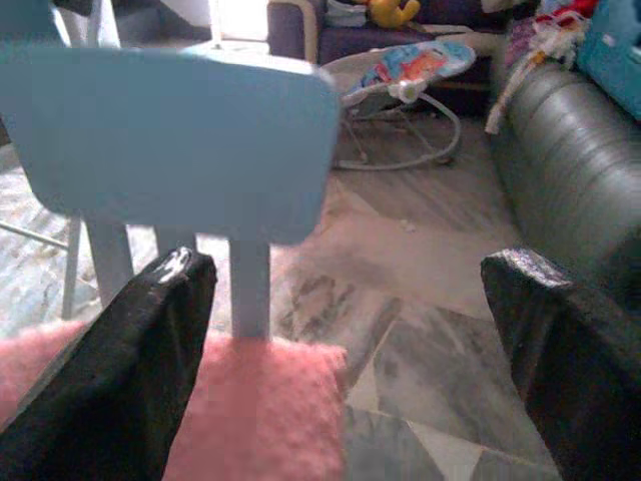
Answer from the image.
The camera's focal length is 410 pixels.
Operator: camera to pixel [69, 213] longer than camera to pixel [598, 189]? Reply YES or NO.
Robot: NO
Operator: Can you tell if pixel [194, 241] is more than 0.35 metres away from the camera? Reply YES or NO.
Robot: YES
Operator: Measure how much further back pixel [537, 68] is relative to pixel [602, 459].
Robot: around 1.044 metres
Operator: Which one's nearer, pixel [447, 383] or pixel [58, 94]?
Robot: pixel [58, 94]
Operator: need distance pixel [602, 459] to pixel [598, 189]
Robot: around 0.805 metres
